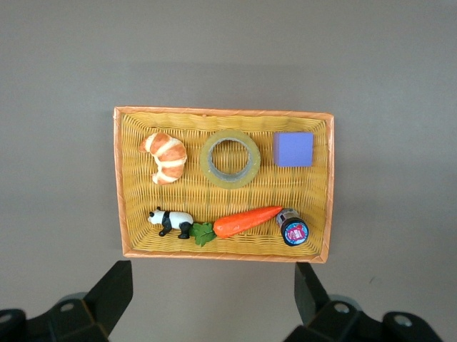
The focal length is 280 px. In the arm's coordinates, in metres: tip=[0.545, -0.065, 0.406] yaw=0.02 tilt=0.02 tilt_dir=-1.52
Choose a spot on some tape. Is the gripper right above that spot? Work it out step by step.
Tape: pixel (226, 181)
Where the gripper would land: (225, 185)
Offset right in the picture ≈ 0.001 m
Offset up in the picture ≈ 0.008 m
Picture right, in the arm's axes = (cos(yaw), sin(yaw)) = (cos(0.02), sin(0.02)) = (1.000, 0.020)
Picture up, in the arm's axes = (-sin(yaw), cos(yaw)) = (-0.020, 1.000)
Move = offset right × picture right + offset up × picture up = 0.001 × (1.000, 0.020) + 0.008 × (-0.020, 1.000) = (0.001, 0.008) m
Goal = tip + move = (0.545, -0.065) + (0.001, 0.008) = (0.546, -0.057) m
Length of the move = √(0.001² + 0.008²) = 0.008 m
Lined up (within 0.02 m)? 0.008 < 0.02, so yes
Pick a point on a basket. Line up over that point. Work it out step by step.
Basket: pixel (303, 189)
Where the gripper would land: (225, 185)
Offset right in the picture ≈ 0.160 m
Offset up in the picture ≈ -0.018 m
Picture right, in the arm's axes = (cos(yaw), sin(yaw)) = (cos(0.02), sin(0.02)) = (1.000, 0.020)
Picture up, in the arm's axes = (-sin(yaw), cos(yaw)) = (-0.020, 1.000)
Move = offset right × picture right + offset up × picture up = 0.160 × (1.000, 0.020) + (-0.018) × (-0.020, 1.000) = (0.160, -0.015) m
Goal = tip + move = (0.545, -0.065) + (0.160, -0.015) = (0.705, -0.080) m
Length of the move = √(0.160² + (-0.015)²) = 0.161 m
Lined up already (within 0.02 m)? 0.161 ≥ 0.02, so no
